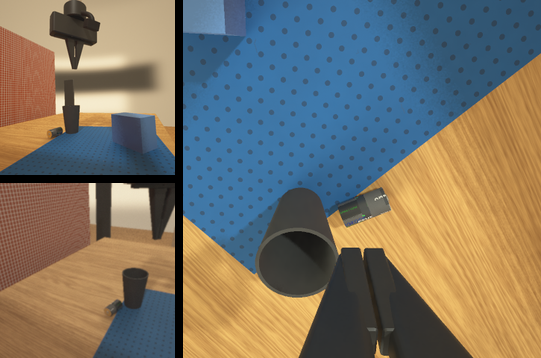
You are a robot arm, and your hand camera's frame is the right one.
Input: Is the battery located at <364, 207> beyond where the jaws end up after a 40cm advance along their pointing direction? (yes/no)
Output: No
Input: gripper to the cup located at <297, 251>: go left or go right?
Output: left
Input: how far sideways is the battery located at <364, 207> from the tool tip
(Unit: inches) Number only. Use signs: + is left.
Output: -1.2
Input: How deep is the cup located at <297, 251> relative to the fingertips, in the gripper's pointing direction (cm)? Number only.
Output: 17.6
